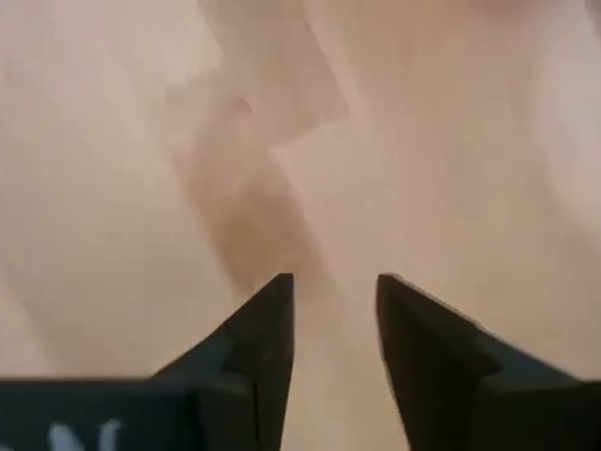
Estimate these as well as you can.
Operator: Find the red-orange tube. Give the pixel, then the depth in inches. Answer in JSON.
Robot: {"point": null, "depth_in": null}
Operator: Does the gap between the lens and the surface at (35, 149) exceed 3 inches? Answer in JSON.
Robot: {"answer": true}
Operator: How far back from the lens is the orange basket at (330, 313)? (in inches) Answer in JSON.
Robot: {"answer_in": null}
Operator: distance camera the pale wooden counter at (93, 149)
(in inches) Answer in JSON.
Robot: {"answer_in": 7}
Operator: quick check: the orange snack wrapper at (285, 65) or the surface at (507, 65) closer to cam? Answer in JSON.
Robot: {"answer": null}
